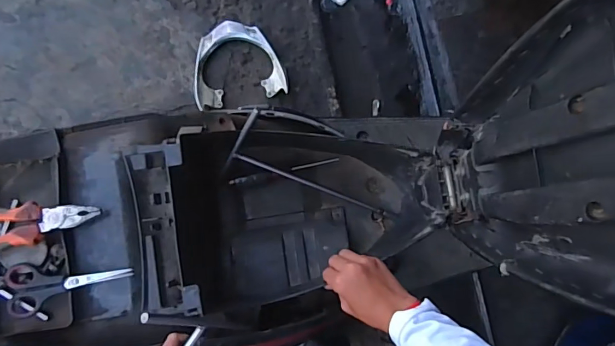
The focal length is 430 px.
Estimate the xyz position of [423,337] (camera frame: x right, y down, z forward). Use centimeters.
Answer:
(12.8, 18.2, 46.6)

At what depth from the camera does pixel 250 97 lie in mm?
1311

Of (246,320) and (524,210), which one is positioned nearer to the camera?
(524,210)

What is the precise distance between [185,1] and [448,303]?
3.957 ft

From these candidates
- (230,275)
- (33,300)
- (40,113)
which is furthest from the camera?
(40,113)

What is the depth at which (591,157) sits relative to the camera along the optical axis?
16.40 inches

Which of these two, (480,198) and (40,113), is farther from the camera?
(40,113)

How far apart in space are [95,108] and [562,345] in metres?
1.511

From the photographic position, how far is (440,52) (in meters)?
1.313

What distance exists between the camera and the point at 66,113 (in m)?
1.283

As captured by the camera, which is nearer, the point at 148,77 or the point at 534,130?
the point at 534,130

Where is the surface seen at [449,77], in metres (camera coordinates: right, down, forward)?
(0.432, -0.289, 1.305)

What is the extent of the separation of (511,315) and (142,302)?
1.072 metres

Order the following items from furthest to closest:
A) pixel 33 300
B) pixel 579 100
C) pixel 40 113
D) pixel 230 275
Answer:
pixel 40 113 → pixel 230 275 → pixel 33 300 → pixel 579 100

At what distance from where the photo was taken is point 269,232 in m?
0.706

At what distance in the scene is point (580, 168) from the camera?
1.406 feet

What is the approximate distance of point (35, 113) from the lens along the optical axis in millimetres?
1267

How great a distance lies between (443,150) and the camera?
2.028 ft

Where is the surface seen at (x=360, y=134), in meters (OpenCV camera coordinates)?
(0.123, -0.087, 0.988)

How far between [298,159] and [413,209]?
0.208 m

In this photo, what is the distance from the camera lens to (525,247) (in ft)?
1.654

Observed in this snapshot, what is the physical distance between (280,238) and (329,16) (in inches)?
35.91

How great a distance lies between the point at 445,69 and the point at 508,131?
2.828ft
